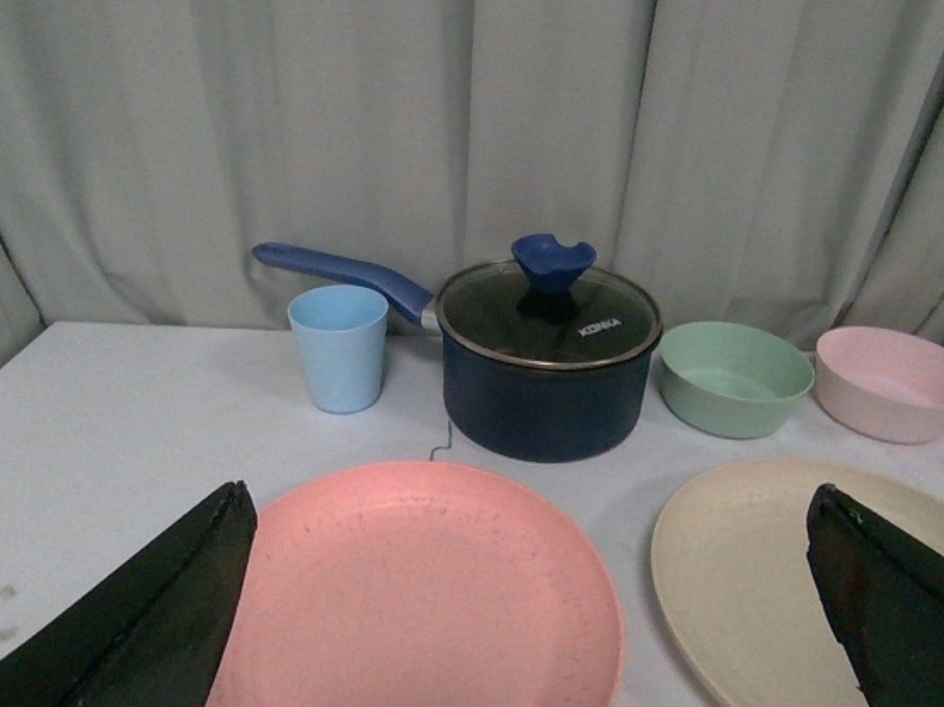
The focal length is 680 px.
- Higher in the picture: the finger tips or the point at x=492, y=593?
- the finger tips
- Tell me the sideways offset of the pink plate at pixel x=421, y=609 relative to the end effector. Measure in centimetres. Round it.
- left by 3cm
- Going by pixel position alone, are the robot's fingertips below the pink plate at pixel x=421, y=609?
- no
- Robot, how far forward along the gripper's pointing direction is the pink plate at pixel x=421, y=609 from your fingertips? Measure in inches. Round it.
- roughly 7in
